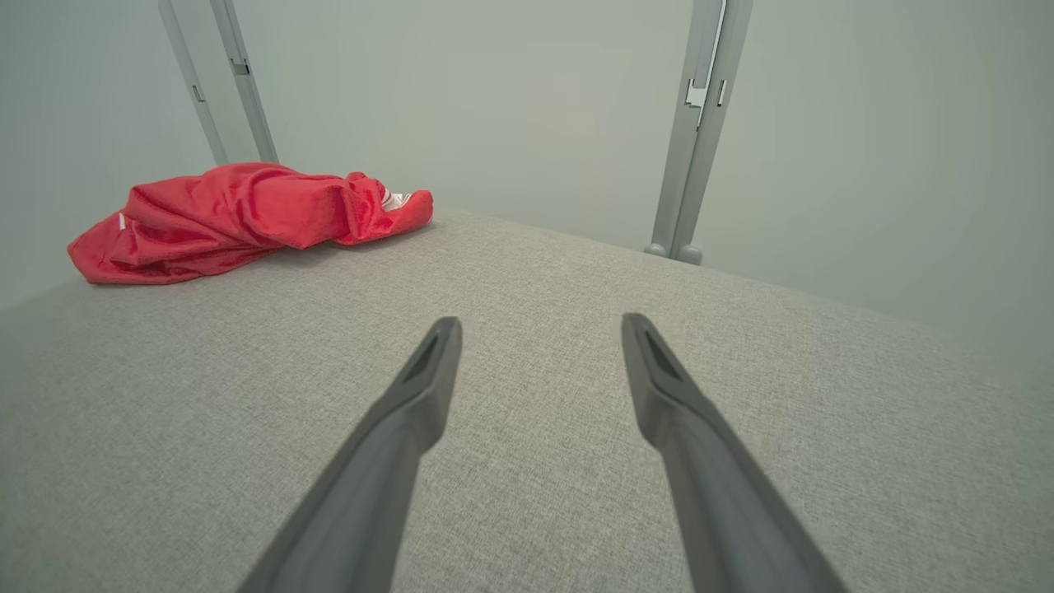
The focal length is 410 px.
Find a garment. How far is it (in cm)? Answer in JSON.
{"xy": [239, 218], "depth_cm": 34.7}
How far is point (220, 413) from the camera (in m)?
0.235
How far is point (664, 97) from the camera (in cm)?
57.9
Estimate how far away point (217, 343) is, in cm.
28.5
